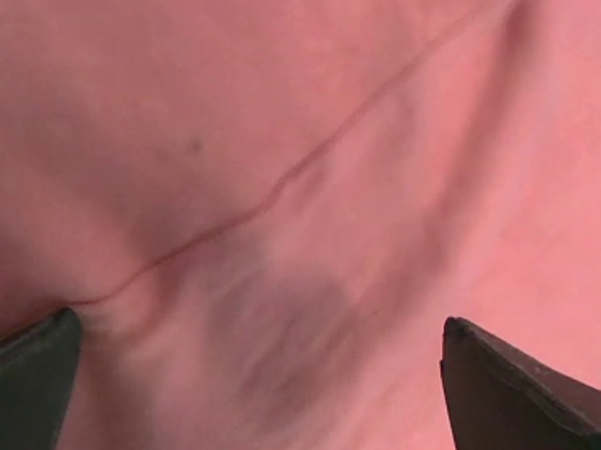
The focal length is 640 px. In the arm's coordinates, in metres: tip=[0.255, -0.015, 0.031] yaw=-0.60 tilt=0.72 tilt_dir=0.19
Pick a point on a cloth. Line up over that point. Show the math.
Cloth: at (277, 113)
Going straight down, the gripper lands at: (214, 292)
Error right in the image: about 0.019 m
Error up in the image: about 0.045 m
Image right, in the arm's axes = (cos(yaw), sin(yaw)) = (cos(-0.60), sin(-0.60)) = (0.825, -0.565)
Image up, in the arm's axes = (-sin(yaw), cos(yaw)) = (0.565, 0.825)
Move = error right * image right + error up * image up = 0.019 * (0.825, -0.565) + 0.045 * (0.565, 0.825) = (0.041, 0.026) m
New position = tip + move = (0.255, -0.015) + (0.041, 0.026) = (0.296, 0.011) m
Distance to move = sqrt(0.041^2 + 0.026^2) = 0.049 m
Lined up before moving (within 0.02 m)? 0.049 >= 0.02, so no
